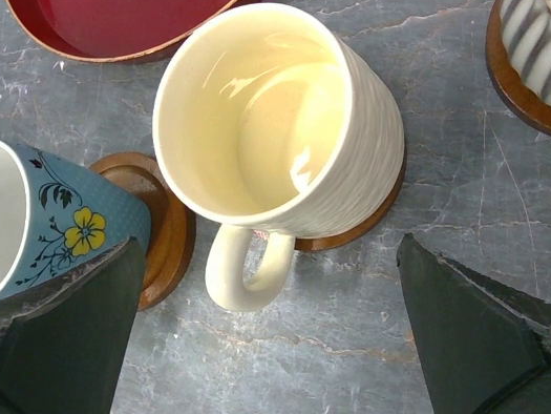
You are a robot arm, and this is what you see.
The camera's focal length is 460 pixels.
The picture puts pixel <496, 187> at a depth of 230 millimetres.
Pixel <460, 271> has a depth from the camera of 109 millimetres.
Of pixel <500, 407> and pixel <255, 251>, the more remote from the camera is pixel <255, 251>.
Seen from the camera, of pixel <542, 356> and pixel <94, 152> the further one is pixel <94, 152>.
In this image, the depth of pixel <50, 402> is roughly 89 millimetres.
